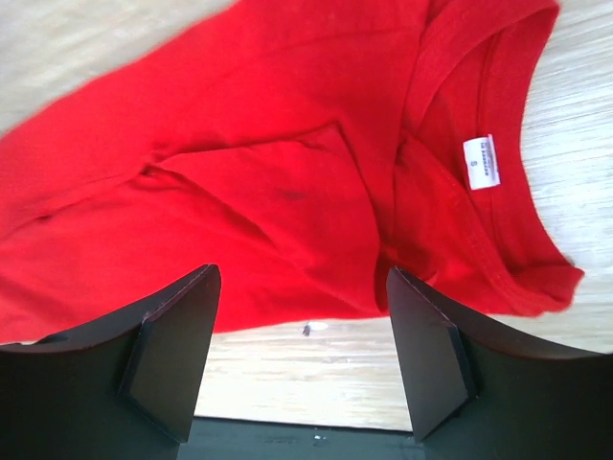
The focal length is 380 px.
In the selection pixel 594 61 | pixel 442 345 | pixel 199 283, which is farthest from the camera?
pixel 594 61

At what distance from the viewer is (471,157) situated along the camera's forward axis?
7.91 inches

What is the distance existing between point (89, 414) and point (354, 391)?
261 millimetres

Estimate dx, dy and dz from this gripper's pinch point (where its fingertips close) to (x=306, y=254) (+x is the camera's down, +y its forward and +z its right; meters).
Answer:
(-0.001, 0.114, 0.002)

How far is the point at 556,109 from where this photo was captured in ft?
0.65

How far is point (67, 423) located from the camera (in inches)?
2.42

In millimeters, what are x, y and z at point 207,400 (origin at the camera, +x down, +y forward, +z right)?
(163, 357, -96)

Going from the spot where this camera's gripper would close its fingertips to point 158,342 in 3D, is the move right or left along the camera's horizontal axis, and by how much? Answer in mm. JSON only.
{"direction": "left", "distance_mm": 33}

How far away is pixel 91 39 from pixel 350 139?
0.719 ft

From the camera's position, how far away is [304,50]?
230 mm

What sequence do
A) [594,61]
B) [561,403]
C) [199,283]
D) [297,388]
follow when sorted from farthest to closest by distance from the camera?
1. [297,388]
2. [594,61]
3. [199,283]
4. [561,403]

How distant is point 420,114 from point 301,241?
114mm

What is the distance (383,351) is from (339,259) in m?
0.08

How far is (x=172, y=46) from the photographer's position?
0.26 metres

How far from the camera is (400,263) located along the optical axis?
244 millimetres

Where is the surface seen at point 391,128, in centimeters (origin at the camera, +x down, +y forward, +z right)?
(-6.0, 22.4, 5.0)

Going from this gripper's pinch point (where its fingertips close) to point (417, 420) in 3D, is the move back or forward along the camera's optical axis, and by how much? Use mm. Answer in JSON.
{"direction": "back", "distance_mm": 39}

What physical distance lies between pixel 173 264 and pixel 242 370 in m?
0.11

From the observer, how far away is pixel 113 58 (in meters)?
0.28

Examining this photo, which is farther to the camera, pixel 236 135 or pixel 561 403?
pixel 236 135

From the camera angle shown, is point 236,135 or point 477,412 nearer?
point 477,412

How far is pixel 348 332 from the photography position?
0.28 meters

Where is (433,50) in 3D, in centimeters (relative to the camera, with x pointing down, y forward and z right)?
(-9.9, 20.6, 6.9)

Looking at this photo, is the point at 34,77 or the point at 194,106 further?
the point at 34,77

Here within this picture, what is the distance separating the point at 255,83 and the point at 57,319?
0.34 metres

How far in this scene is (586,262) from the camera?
21.4 cm

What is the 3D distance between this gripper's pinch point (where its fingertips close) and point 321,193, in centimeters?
11.0
